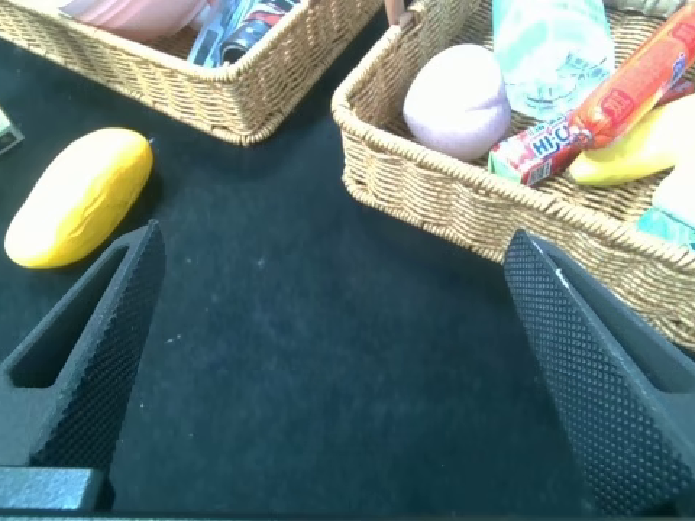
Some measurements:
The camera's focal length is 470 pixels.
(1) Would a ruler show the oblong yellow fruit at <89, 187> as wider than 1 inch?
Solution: Yes.
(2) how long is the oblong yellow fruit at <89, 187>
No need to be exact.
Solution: 5 inches.
